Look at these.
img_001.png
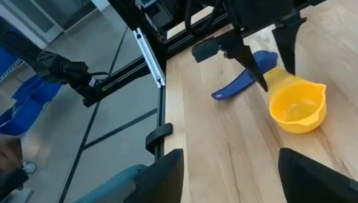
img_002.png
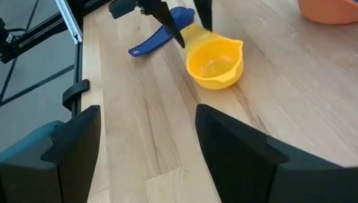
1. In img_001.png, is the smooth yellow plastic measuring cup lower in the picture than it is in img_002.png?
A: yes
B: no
A
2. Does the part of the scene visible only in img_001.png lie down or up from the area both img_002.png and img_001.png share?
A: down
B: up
B
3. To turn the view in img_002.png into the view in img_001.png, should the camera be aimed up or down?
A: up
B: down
A
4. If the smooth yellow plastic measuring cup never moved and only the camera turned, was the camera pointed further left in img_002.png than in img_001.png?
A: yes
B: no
B
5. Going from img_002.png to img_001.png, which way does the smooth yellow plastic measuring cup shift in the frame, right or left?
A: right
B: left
A
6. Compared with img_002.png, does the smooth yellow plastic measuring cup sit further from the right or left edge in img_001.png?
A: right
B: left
B
